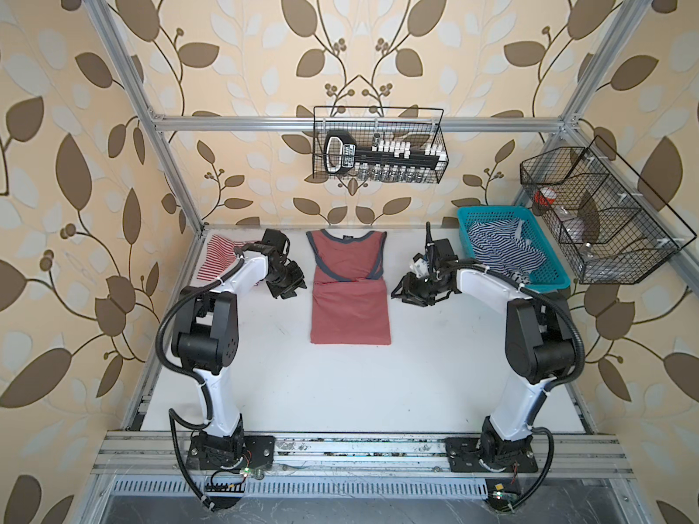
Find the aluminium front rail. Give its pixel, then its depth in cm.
(152, 454), 77.0 cm
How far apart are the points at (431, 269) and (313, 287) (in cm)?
40.5
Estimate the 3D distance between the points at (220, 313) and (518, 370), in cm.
50.1
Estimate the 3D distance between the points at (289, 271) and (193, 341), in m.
0.369
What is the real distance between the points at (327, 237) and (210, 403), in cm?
72.6
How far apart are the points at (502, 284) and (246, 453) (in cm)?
67.3
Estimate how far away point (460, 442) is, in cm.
76.8
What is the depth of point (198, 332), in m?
0.536
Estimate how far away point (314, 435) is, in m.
0.779
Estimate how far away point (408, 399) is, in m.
0.838
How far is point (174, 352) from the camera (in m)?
0.529
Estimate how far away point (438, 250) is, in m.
0.800
